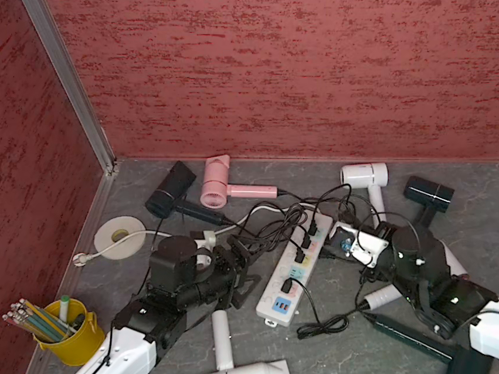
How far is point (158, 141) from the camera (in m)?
1.212
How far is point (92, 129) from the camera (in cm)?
114.7
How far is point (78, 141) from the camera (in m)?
1.114
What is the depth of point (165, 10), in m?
0.917
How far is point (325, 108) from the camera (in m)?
1.115
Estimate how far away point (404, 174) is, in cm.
120.2
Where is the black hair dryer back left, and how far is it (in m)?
(161, 203), 1.071 m
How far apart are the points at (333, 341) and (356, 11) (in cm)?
70.8
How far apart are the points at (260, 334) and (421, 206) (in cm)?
53.2
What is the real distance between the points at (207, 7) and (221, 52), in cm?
10.7
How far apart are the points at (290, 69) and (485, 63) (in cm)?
46.9
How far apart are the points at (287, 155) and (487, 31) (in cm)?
59.8
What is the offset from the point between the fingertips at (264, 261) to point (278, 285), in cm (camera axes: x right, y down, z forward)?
2.2, 7.6, 15.8
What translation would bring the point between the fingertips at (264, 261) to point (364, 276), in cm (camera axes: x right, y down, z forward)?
17.5, 1.6, -7.2
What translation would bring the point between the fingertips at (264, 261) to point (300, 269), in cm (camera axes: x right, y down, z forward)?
7.1, 4.5, 18.8
